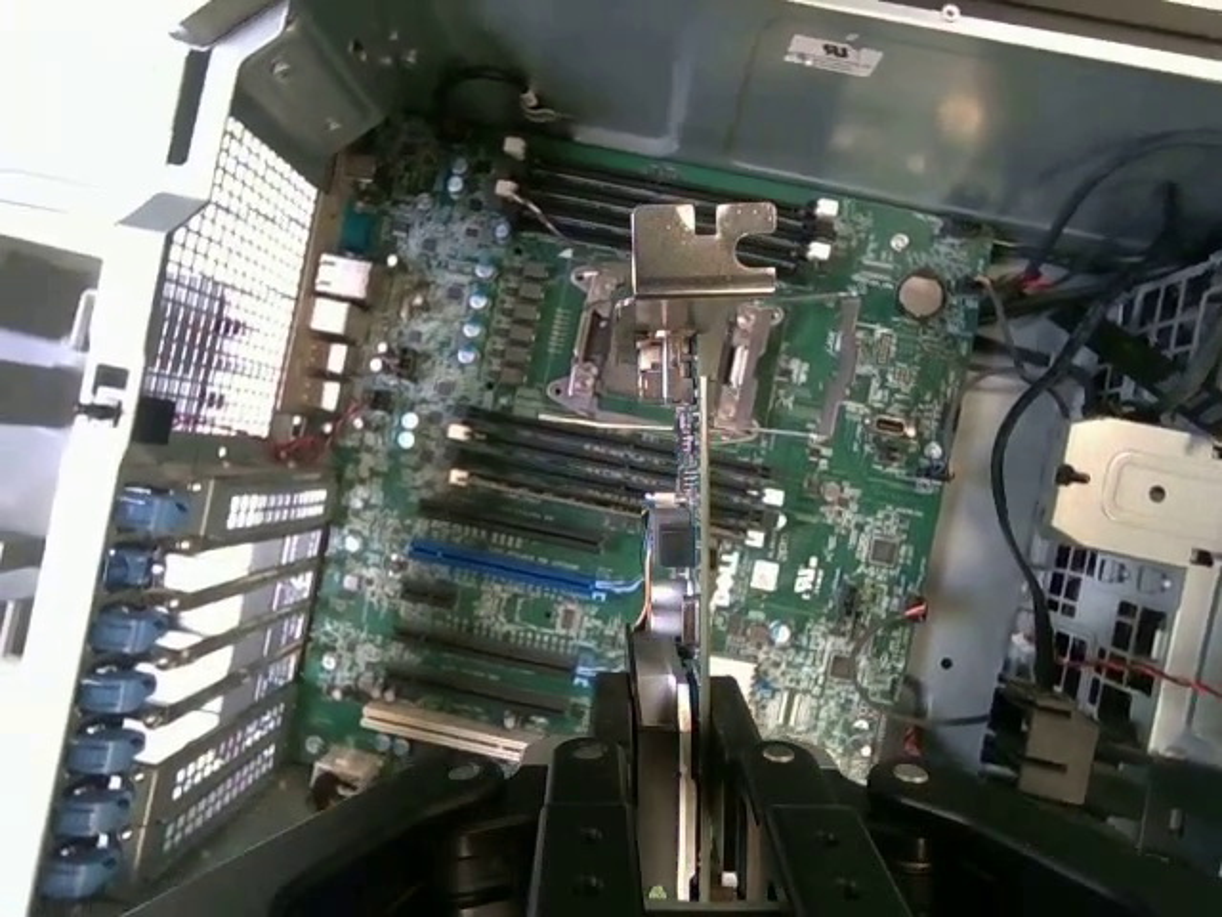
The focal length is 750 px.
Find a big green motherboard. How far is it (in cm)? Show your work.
Location: (482, 587)
Edge pixels: (339, 438), (936, 512)
Apparent size = √((936 - 339)² + (512 - 438)²) = 602 px
Real size ≈ 28.7 cm
Distance = focal length · real size / apparent size = 750 · 28.7 / 602 = 35.8 cm
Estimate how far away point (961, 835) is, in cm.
9.0
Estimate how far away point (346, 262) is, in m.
0.334
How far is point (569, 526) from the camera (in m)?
0.358
